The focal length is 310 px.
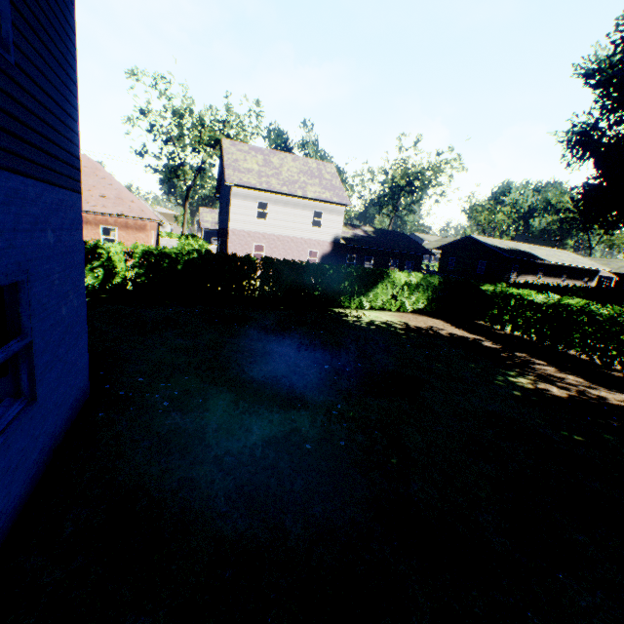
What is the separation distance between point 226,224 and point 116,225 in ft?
27.1

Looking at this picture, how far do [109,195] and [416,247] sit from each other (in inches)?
1105

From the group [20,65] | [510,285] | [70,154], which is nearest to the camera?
[20,65]

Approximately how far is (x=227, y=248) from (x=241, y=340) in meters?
18.3

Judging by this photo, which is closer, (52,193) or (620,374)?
(52,193)

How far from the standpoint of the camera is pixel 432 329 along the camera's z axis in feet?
47.5

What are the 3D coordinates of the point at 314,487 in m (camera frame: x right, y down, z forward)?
(0.03, 2.38, 4.21)

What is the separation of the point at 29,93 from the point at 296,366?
265 inches

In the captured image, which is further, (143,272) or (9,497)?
(143,272)

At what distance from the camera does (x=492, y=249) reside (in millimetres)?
38781

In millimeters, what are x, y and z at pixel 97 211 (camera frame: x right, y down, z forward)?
(-15069, -7106, 21969)

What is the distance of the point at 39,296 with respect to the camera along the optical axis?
144 inches

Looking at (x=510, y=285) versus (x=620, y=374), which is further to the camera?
(x=510, y=285)

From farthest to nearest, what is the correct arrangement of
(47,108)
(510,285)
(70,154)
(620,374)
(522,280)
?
(522,280)
(510,285)
(620,374)
(70,154)
(47,108)

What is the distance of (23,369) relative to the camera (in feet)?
11.4

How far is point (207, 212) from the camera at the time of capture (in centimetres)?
7019

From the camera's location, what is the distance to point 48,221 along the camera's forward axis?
381 centimetres

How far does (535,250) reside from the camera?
43.4 meters

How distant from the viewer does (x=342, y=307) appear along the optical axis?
16891mm

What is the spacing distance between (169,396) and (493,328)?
1618cm

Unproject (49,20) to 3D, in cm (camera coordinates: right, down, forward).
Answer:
(-308, -341, 366)

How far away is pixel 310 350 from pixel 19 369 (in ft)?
22.6

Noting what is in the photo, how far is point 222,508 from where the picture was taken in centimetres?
373
